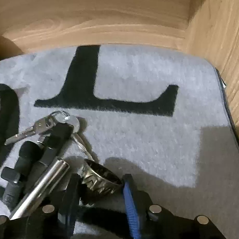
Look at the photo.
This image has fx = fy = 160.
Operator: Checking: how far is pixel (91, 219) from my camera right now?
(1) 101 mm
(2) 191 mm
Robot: (1) 101 mm
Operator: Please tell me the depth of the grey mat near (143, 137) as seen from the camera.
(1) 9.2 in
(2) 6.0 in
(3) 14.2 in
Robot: (2) 6.0 in
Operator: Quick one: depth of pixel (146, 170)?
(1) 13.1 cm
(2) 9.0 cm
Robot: (1) 13.1 cm
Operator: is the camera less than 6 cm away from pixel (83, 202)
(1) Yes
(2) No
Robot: (2) No
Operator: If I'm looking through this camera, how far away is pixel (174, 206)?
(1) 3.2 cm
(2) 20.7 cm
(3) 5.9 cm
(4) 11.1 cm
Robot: (4) 11.1 cm
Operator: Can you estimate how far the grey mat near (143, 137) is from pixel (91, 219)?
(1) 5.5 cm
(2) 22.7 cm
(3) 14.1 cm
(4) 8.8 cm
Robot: (4) 8.8 cm
